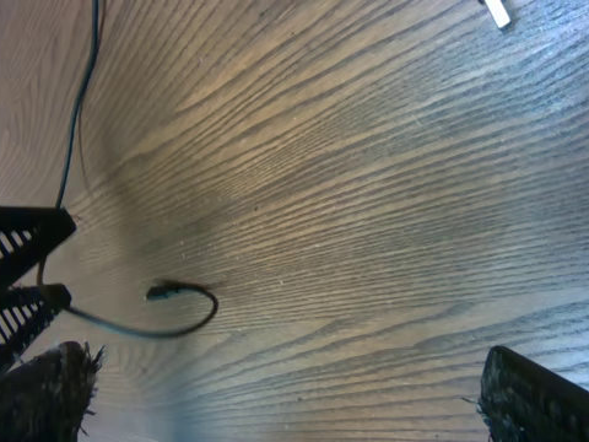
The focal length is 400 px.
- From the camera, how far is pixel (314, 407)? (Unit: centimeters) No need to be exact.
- 28 centimeters
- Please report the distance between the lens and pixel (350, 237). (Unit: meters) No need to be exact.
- 0.22 meters
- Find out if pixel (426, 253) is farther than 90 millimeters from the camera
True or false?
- True
